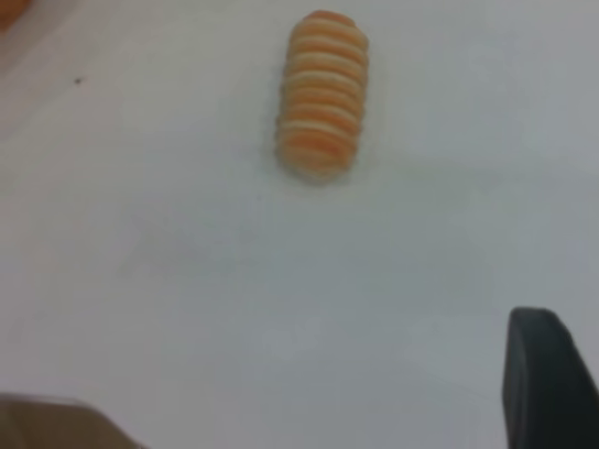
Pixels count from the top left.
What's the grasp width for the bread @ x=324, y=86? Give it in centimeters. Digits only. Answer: 6.0
